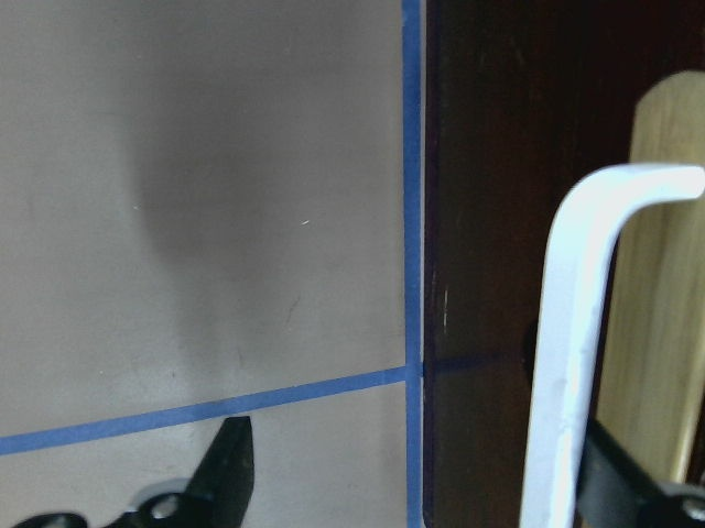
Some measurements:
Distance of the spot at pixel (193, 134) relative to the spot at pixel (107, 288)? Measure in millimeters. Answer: 83 millimetres.
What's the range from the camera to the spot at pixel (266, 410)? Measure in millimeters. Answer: 279 millimetres.
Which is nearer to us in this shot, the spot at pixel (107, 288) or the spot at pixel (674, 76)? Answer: The spot at pixel (674, 76).
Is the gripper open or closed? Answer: Open, fingers apart
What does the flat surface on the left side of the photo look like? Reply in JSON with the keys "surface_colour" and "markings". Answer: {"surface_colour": "grey", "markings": "blue lines that look like tape"}
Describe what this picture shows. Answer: A gripper's black fingers are at the bottom edge of a view of a flat grey surface marked with blue lines, next to a dark brown panel with a curved white bar and a pale wooden piece in front of it.
